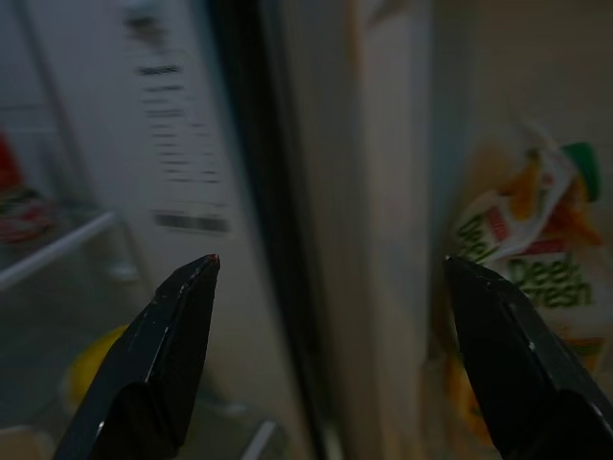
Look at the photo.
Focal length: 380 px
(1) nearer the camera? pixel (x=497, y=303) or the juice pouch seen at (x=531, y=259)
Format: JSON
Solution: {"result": "pixel (x=497, y=303)"}
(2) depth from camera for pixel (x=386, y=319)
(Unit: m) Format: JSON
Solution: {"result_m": 0.208}
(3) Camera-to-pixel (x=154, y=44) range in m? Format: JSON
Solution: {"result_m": 0.212}
